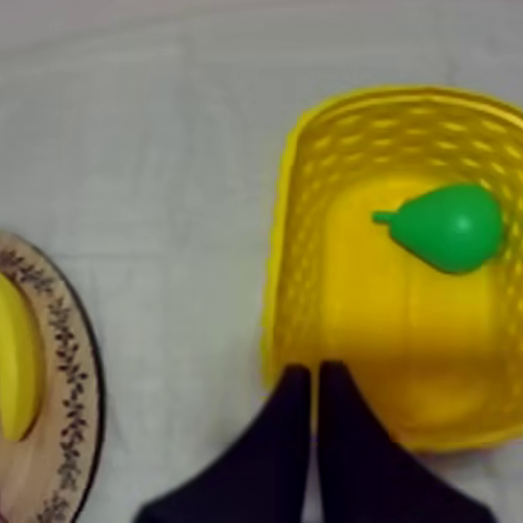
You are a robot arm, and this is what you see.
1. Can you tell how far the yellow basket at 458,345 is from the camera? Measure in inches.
The camera is 15.3 inches from the yellow basket at 458,345.
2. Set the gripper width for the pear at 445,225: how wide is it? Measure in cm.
The pear at 445,225: about 7.0 centimeters.
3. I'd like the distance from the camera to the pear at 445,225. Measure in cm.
37.3 centimeters.
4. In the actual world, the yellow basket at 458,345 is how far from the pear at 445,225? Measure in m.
Looks like 0.086 meters.
